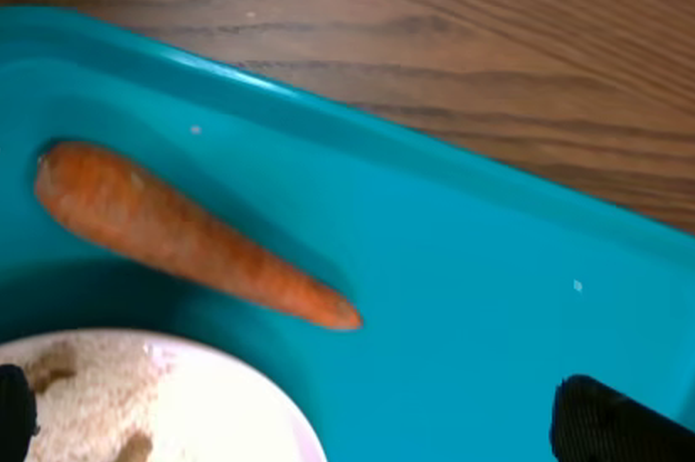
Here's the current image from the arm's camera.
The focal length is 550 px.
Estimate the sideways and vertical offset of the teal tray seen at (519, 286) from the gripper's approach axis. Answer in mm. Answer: Go 104 millimetres to the right and 73 millimetres down.
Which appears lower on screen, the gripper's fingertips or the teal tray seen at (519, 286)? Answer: The gripper's fingertips are lower in the shot.
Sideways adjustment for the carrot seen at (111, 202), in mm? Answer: 54 millimetres to the left, more or less.
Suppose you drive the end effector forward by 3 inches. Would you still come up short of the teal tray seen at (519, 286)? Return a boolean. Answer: true
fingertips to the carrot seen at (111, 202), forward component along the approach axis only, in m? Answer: 0.075 metres in the pointing direction.
